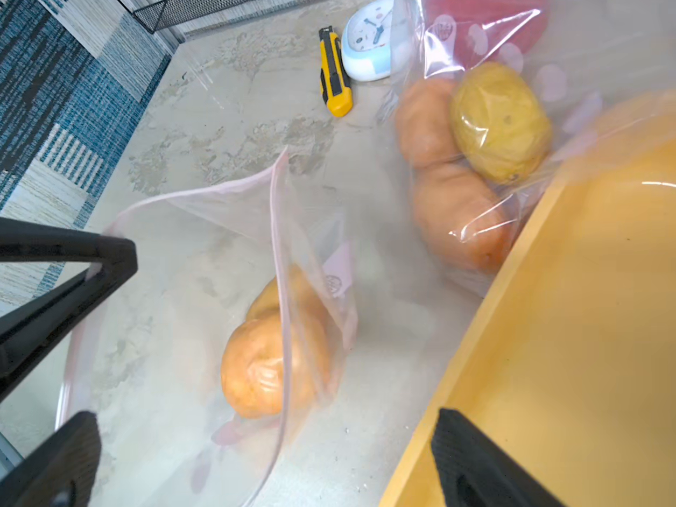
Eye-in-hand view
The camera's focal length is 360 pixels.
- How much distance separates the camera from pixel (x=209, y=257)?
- I'd say 17.0 in.
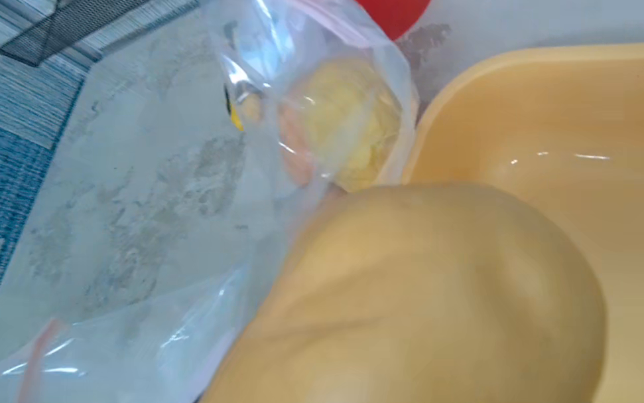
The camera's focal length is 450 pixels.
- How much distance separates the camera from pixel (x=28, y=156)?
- I'd say 29.8 in.
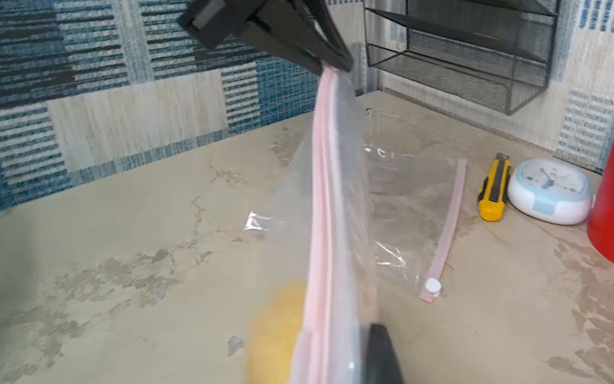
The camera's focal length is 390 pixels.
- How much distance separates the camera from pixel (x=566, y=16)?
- I'd say 20.3 in.
